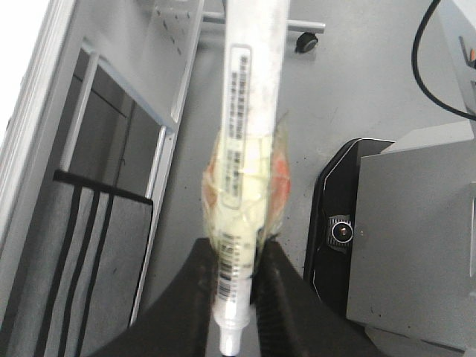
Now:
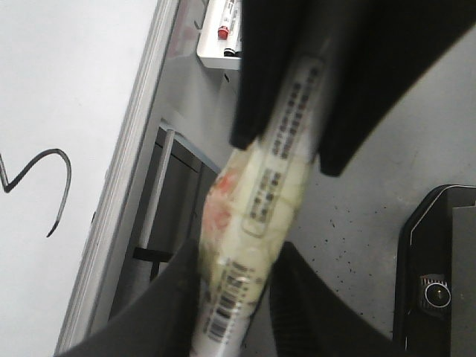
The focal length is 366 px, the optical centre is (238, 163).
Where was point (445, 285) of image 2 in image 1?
[349, 223]
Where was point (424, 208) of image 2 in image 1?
[338, 158]
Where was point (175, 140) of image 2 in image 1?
[99, 66]
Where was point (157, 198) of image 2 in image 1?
[79, 122]
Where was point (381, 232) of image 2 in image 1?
[300, 180]
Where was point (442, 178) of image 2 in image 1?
[356, 132]
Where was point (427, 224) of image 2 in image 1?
[339, 172]
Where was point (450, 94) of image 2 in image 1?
[369, 56]
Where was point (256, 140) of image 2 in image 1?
moved
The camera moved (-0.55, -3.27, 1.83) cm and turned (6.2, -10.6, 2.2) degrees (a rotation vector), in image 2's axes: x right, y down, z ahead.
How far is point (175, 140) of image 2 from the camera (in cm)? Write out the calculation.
Match in image 1: (99, 66)
Lens distortion: small
With the camera's turn undone = (99, 66) rotated by (-6.2, 10.6, -2.2) degrees = (172, 115)
Shift in y = 115 − 140 = -25 px
Pixels from centre = 115 − 163 = -48 px
Depth = (focal length × move down − pixels from centre × move ahead) ÷ shift = (366 × (-3.27) − (-48) × 1.83) ÷ (-25) = (-1196.82 − (-87.84)) ÷ (-25) = -1108.98 ÷ (-25) = 44.4 cm
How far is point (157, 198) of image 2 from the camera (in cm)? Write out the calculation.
Match in image 1: (79, 122)
Lens distortion: small
With the camera's turn undone = (79, 122) rotated by (-6.2, 10.6, -2.2) degrees = (154, 168)
Shift in y = 168 − 198 = -30 px
Pixels from centre = 168 − 163 = 5 px
Depth = (focal length × move down − pixels from centre × move ahead) ÷ shift = (366 × (-3.27) − 5 × 1.83) ÷ (-30) = (-1196.82 − 9.15) ÷ (-30) = -1205.97 ÷ (-30) = 40.2 cm
